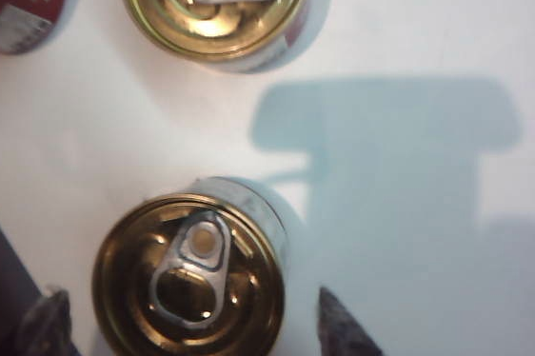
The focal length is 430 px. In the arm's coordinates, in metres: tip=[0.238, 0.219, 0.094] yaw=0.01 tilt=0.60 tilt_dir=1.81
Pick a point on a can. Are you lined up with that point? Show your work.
Can: at (189, 277)
Going straight down, the gripper lands at: (218, 264)
Gap right in the image ≈ -0.008 m
Gap up in the image ≈ -0.004 m
Image right, in the arm's axes = (cos(yaw), sin(yaw)) = (cos(0.01), sin(0.01)) = (1.000, 0.010)
Image up, in the arm's axes = (-sin(yaw), cos(yaw)) = (-0.010, 1.000)
Move = gap right × image right + gap up × image up = -0.008 × (1.000, 0.010) + (-0.004) × (-0.010, 1.000) = (-0.008, -0.004) m
Goal = tip + move = (0.238, 0.219) + (-0.008, -0.004) = (0.230, 0.215) m
Distance to move = √((-0.008)² + (-0.004)²) = 0.009 m
Lined up (within 0.02 m)? 0.009 < 0.02, so yes
